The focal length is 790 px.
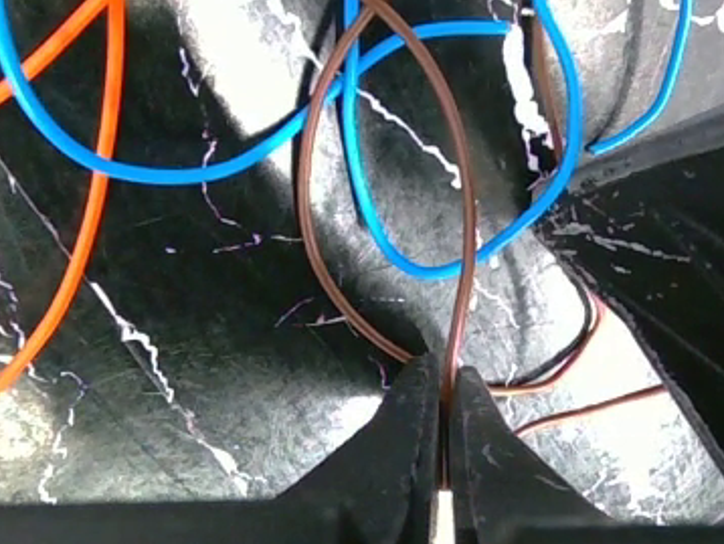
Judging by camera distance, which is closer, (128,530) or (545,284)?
(128,530)

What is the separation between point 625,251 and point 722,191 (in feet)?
0.099

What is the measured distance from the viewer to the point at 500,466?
91 mm

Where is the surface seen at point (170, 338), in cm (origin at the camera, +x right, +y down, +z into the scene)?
(-3.0, 1.1, 12.9)

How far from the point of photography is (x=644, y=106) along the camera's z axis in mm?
146

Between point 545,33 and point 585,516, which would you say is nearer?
point 585,516

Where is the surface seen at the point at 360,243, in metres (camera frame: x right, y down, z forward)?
(0.000, -0.005, 0.135)

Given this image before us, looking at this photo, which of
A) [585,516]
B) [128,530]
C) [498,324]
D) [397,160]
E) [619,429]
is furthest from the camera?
[619,429]

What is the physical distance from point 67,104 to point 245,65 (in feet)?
0.079

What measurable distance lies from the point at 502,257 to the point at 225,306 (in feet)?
0.171

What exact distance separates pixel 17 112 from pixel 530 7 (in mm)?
79

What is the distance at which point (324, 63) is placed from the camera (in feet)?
0.394

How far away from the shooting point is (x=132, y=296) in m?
0.124

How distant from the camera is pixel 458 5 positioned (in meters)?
0.124

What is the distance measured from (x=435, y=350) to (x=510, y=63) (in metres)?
0.055

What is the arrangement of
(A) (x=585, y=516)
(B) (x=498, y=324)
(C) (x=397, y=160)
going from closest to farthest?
1. (A) (x=585, y=516)
2. (C) (x=397, y=160)
3. (B) (x=498, y=324)

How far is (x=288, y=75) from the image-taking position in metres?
0.119

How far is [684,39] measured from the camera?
136 millimetres

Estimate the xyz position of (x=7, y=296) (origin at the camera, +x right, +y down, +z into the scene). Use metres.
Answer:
(-0.049, 0.003, 0.117)

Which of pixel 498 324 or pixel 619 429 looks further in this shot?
pixel 619 429

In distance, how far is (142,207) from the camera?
0.390 ft

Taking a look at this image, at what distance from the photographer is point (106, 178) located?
11.4cm
